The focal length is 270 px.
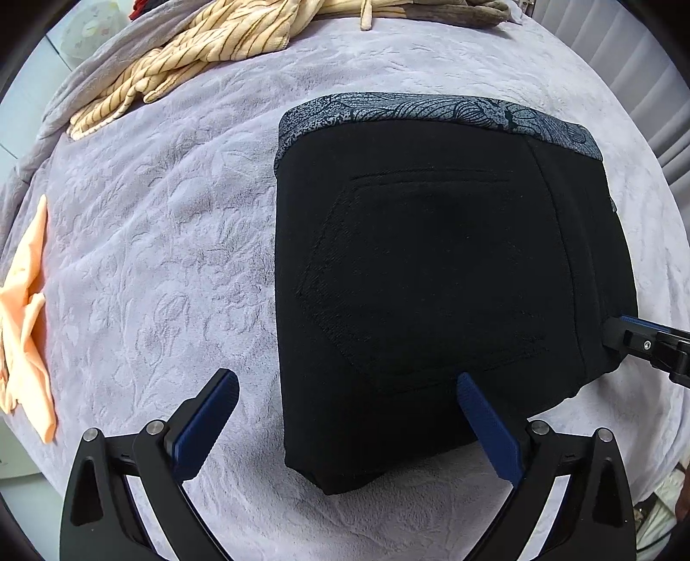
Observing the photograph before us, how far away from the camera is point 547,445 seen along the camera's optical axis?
0.173ft

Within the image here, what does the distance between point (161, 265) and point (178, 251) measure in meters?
0.020

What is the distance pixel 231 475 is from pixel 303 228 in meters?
0.158

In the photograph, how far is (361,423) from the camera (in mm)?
107

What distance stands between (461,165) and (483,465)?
17.3 cm

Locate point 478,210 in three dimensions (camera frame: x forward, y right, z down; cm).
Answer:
(11.9, 6.6, -4.2)

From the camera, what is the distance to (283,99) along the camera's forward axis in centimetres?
20.3

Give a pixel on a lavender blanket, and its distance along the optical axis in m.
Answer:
(150, 215), 0.187 m

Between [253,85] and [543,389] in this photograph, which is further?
[253,85]

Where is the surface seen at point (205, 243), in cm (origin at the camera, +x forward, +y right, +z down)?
(17.9, -10.7, -3.8)

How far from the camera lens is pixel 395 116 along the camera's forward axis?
126 mm

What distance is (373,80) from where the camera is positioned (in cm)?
20.0

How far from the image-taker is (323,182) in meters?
0.124

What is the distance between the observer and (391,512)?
0.120 m

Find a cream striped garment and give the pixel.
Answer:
[195,57]

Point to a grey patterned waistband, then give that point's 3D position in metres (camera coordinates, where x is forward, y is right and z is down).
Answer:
(431, 107), at (0.126, 0.050, -0.111)

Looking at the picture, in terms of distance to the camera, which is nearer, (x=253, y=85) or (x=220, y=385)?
(x=220, y=385)

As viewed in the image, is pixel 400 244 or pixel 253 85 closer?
pixel 400 244

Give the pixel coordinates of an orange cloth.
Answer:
(25, 310)

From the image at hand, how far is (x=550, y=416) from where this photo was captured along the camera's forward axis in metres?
0.122

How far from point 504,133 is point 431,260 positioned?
0.108 metres
